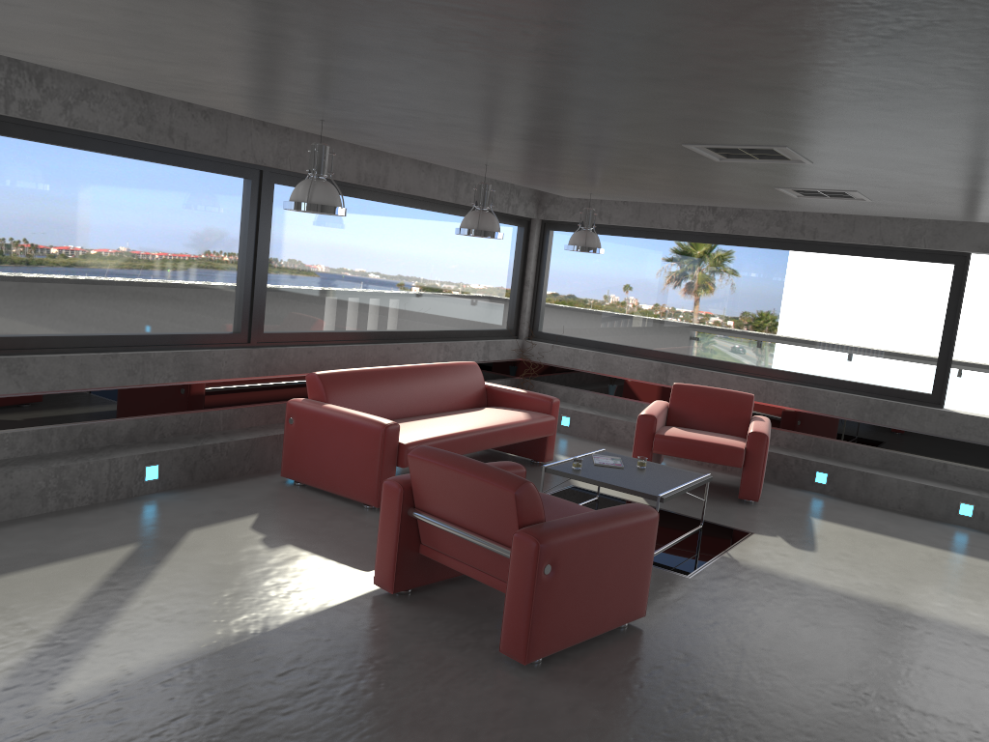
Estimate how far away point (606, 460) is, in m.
6.816
